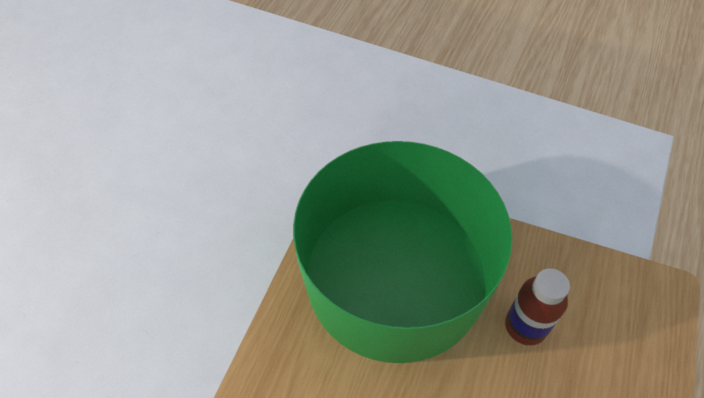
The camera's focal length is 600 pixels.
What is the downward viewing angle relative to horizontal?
56°

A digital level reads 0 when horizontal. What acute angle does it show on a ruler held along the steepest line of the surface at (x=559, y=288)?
0°

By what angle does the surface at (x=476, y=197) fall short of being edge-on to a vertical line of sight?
3°

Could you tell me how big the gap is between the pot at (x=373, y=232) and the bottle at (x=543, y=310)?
2 cm

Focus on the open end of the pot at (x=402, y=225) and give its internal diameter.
20 cm

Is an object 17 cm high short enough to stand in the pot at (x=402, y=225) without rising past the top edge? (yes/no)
No

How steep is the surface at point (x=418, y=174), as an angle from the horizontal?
87°

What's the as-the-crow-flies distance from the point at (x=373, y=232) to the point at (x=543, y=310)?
21 cm

